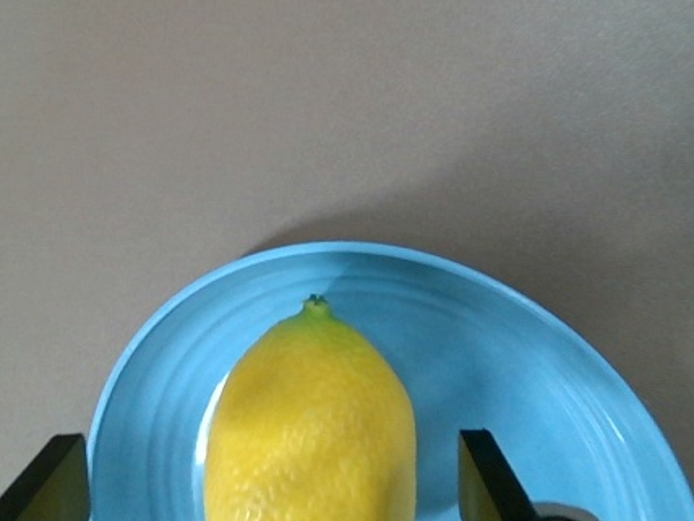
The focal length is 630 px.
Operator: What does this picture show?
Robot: It shows a lemon on a blue plate, with gripper fingers partly in view.
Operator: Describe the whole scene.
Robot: A yellow lemon with a greenish tip sits on a shiny blue plate, on a plain grey-brown surface. The dark tips of a gripper show at the lower left and lower right. The plate casts a soft shadow toward the upper right.
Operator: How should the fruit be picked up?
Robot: Grip it gently around its sides so the skin isn't bruised.
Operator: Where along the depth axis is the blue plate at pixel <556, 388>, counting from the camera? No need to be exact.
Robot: 189mm
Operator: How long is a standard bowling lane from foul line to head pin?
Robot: It is 60 feet, or about 18.3 meters, long.
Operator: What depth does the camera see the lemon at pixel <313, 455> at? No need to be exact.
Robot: 154mm
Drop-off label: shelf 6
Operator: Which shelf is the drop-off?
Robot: The drop-off is shelf 6.
